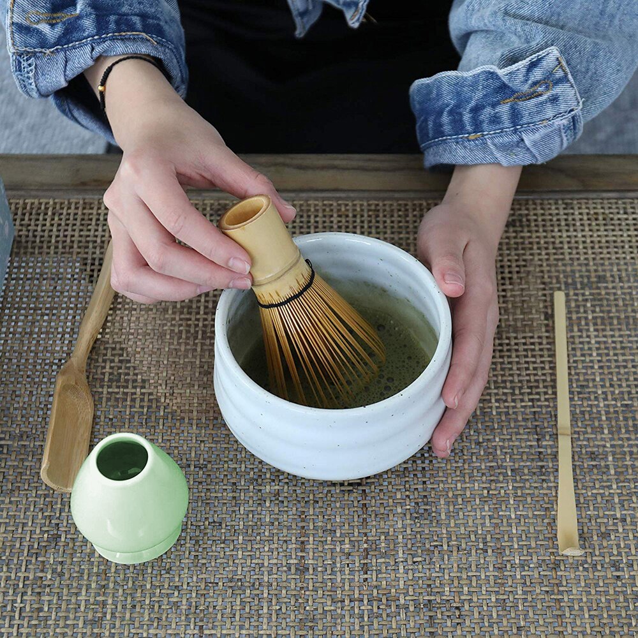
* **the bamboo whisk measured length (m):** 0.113
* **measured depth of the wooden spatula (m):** 0.616
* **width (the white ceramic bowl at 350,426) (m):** 0.123
